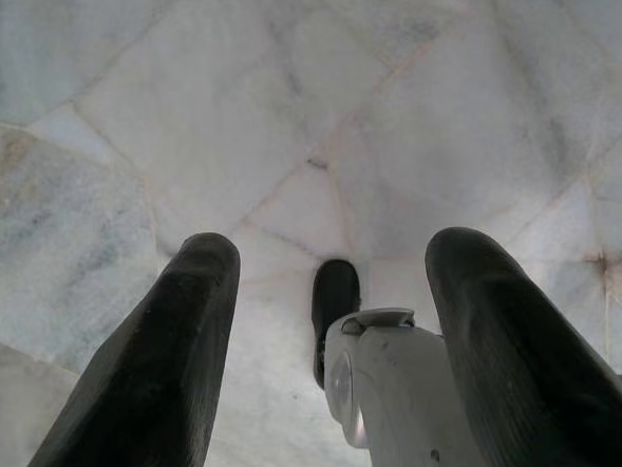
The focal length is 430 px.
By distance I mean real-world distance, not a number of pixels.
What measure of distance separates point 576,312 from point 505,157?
0.862 ft

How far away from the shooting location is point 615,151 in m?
0.657

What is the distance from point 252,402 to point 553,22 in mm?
747

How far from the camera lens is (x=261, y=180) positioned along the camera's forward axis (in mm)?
650

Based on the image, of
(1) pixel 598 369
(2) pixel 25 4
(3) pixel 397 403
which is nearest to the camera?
(1) pixel 598 369

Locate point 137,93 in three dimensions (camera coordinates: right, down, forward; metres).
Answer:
(-0.267, -0.215, 0.649)

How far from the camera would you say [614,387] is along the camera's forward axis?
0.061 meters

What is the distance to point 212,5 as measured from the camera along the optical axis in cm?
64.8

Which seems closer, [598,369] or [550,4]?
[598,369]

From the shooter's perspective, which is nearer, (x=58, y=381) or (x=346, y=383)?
(x=346, y=383)

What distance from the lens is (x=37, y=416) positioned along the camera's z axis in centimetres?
66.2

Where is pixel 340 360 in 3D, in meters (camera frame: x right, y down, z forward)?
(0.022, 0.095, 0.321)

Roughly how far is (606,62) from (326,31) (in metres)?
0.434

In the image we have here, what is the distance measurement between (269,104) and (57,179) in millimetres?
347

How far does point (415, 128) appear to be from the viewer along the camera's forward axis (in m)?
0.651

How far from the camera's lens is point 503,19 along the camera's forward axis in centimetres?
65.1

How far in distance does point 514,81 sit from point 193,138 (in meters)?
0.500

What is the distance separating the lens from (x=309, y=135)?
650 mm

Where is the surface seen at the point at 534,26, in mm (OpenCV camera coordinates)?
(344, -318, 652)

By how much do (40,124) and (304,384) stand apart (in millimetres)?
572

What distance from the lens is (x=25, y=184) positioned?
65.1cm

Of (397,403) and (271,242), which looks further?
(271,242)

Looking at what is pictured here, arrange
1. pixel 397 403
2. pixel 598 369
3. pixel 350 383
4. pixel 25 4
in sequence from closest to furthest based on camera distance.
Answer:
pixel 598 369 < pixel 397 403 < pixel 350 383 < pixel 25 4
